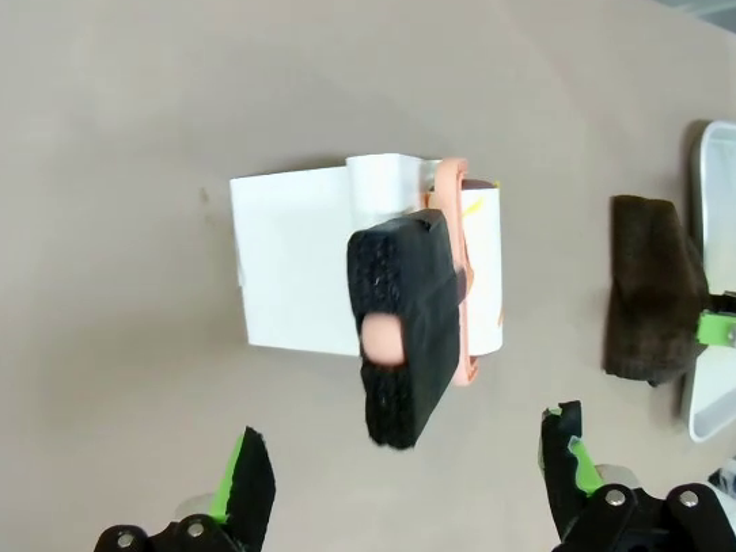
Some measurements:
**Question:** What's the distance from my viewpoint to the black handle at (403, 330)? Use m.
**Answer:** roughly 0.161 meters

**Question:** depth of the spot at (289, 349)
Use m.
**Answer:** roughly 0.282 meters

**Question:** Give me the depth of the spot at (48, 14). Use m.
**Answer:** roughly 0.222 meters

